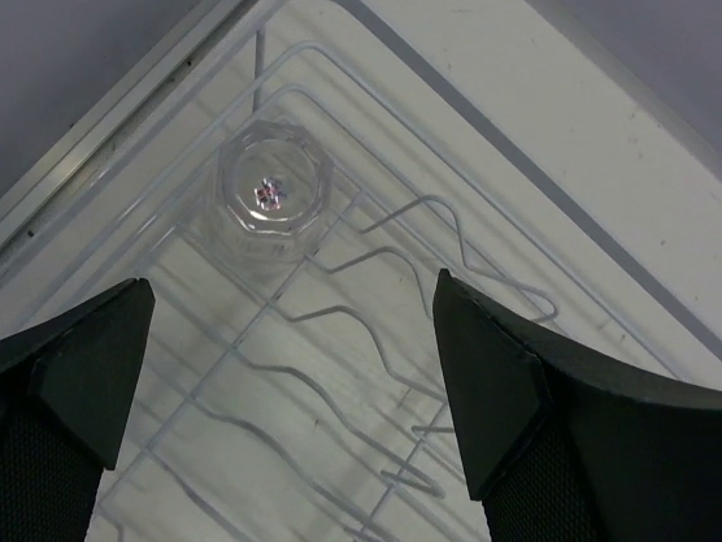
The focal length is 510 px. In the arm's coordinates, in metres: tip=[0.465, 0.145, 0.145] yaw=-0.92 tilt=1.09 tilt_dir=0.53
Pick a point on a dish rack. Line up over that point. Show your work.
Dish rack: pixel (288, 419)
Where the gripper would land: (241, 334)
Gap right in the picture ≈ 0.027 m
Gap up in the picture ≈ -0.044 m
Picture right, in the arm's axes = (cos(yaw), sin(yaw)) = (cos(-0.92), sin(-0.92)) = (0.606, -0.796)
Picture up, in the arm's axes = (-sin(yaw), cos(yaw)) = (0.796, 0.606)
Move = gap right × picture right + gap up × picture up = 0.027 × (0.606, -0.796) + (-0.044) × (0.796, 0.606) = (-0.019, -0.048) m
Goal = tip + move = (0.465, 0.145) + (-0.019, -0.048) = (0.446, 0.097) m
Distance to move = √((-0.019)² + (-0.048)²) = 0.052 m
Already lined up (within 0.02 m)? 0.052 ≥ 0.02, so no
